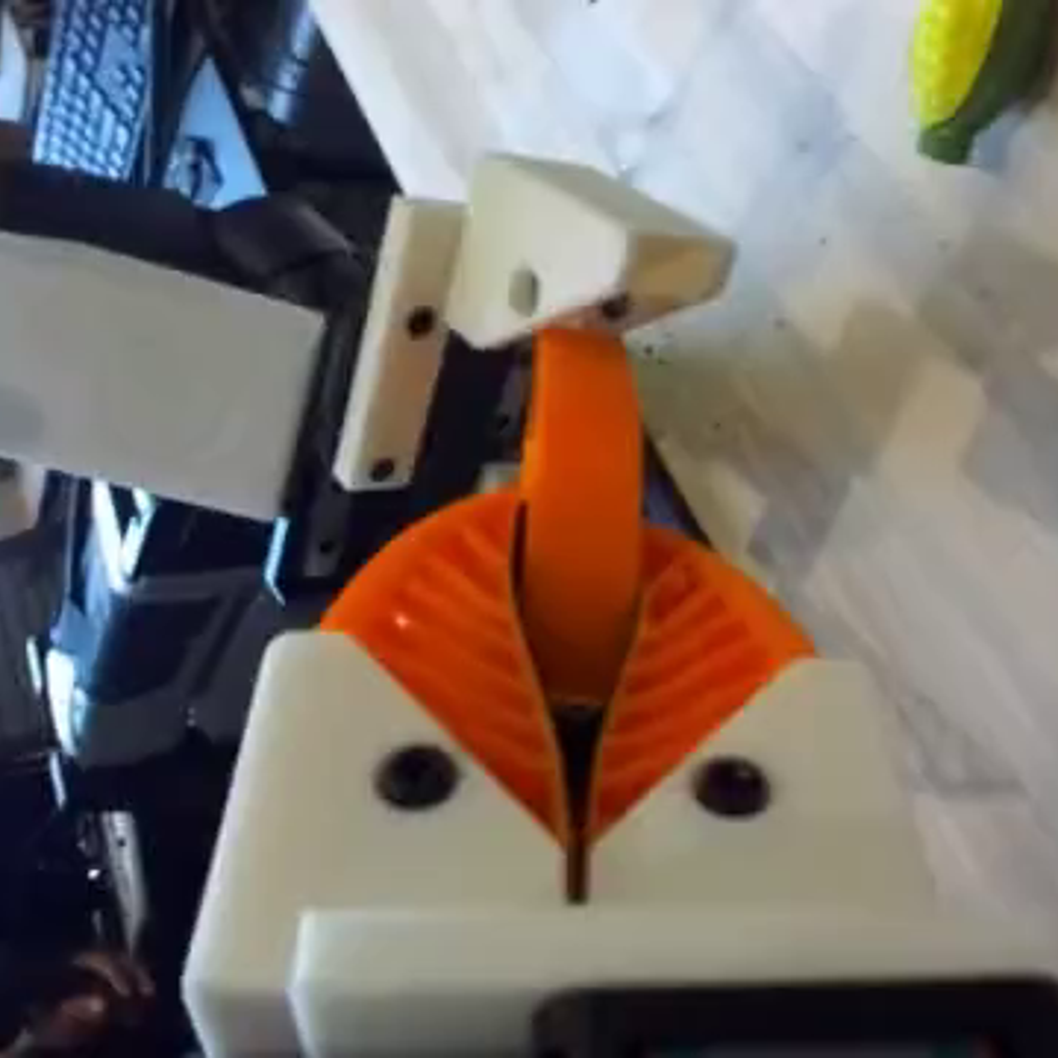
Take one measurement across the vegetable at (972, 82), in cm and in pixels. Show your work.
Actual size ≈ 3.8 cm
Opposite edges: (912, 82), (1041, 82)
Size in the image = 1041 − 912 = 129 px
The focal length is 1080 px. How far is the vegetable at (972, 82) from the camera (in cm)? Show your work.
Distance from the camera = focal length × actual size ÷ size in the image = 1080 × 3.8 ÷ 129 = 31.8 cm
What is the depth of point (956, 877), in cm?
34.9
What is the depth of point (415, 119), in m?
0.595
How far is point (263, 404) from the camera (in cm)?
27.0
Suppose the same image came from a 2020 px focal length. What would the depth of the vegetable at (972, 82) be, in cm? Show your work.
Distance from the camera = focal length × actual size ÷ size in the image = 2020 × 3.8 ÷ 129 = 59.5 cm
